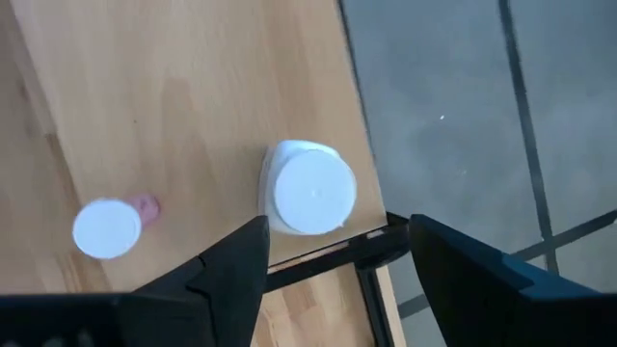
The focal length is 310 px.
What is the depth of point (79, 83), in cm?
18.5
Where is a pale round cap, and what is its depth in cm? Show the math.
Position in the image: (108, 222)
Endpoints: (107, 200), (107, 258)
Size in the image = 258 - 200 = 58 px
Actual size ~ 2.7 cm
Depth = focal length * actual size / size in the image = 310 * 2.7 / 58 = 14.4 cm
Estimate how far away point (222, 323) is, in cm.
6.4
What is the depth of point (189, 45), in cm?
20.2
